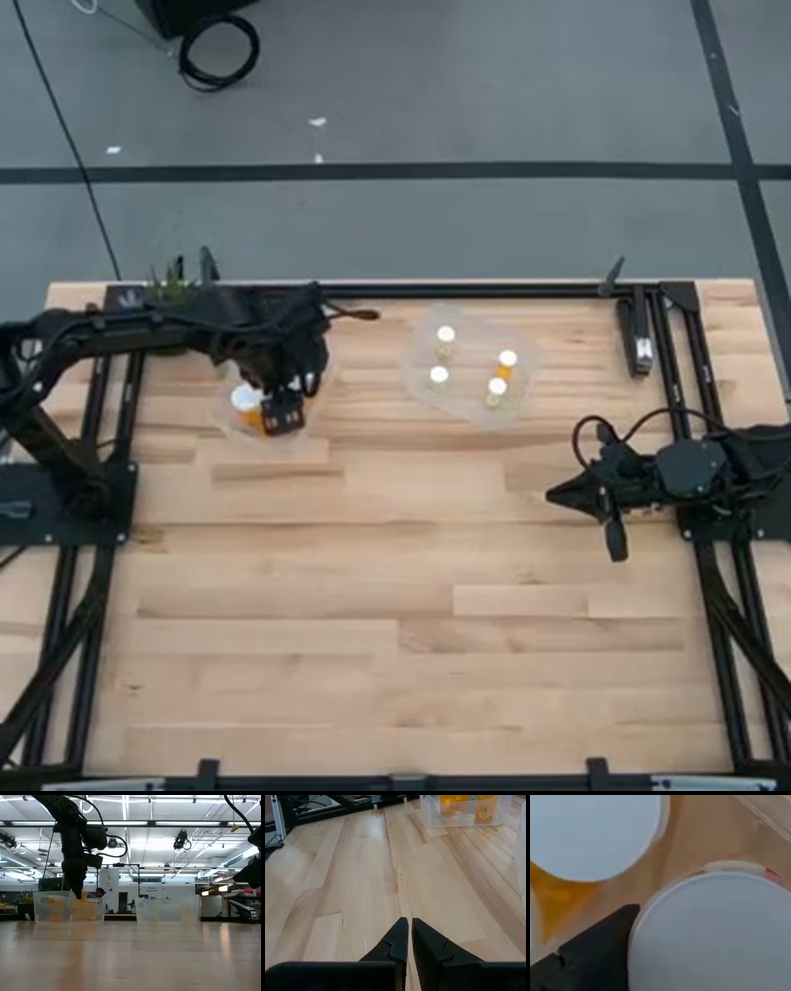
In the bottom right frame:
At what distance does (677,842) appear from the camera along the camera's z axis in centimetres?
17.5

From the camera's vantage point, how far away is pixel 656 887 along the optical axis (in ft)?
0.594

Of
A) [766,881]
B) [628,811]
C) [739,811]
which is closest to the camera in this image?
[766,881]

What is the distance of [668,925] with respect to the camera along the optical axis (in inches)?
3.33

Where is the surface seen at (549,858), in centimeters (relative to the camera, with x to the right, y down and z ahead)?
(-3.1, -1.0, 10.9)

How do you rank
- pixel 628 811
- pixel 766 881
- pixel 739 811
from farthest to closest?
pixel 739 811 > pixel 628 811 > pixel 766 881

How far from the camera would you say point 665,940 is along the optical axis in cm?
8.5

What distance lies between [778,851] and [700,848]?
0.035 m

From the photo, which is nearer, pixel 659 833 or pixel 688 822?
pixel 659 833

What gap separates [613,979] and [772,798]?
117 mm

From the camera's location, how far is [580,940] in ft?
0.274

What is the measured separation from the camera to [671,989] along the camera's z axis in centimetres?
8.6

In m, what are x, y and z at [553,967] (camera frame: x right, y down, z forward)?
(-0.019, 0.013, 0.072)

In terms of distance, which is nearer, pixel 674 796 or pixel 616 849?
pixel 616 849

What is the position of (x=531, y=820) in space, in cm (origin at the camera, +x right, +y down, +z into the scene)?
(-3.5, -2.0, 10.7)

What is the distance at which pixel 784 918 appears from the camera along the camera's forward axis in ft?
0.261

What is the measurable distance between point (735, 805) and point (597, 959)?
115mm

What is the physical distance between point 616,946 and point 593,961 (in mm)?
10

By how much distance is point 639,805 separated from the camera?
0.103 meters

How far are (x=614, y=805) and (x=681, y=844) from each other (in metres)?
0.075

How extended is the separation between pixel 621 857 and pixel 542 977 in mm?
47

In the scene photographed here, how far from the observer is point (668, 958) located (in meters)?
0.085

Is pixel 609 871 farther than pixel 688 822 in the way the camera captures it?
No
